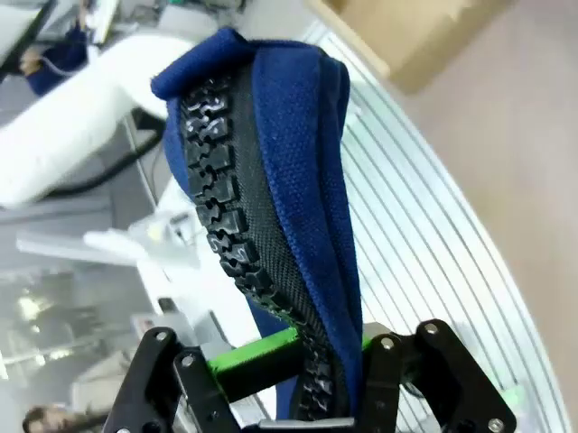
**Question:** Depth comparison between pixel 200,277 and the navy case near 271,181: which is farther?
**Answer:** Pixel 200,277.

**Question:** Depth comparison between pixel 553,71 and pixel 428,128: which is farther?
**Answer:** Pixel 428,128.

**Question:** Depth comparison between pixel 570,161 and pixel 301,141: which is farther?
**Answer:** Pixel 570,161.

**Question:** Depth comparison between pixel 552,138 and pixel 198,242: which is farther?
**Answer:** Pixel 198,242.

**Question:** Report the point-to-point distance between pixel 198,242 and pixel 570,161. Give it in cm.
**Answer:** Approximately 79.2 cm.

